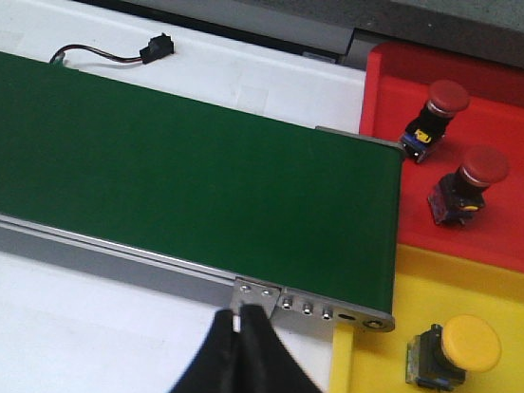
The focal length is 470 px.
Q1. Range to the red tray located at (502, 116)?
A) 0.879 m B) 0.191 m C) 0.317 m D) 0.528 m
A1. D) 0.528 m

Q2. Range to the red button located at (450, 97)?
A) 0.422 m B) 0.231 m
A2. A) 0.422 m

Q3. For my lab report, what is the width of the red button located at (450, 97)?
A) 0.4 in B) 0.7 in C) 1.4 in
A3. C) 1.4 in

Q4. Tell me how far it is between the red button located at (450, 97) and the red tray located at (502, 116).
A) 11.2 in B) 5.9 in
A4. B) 5.9 in

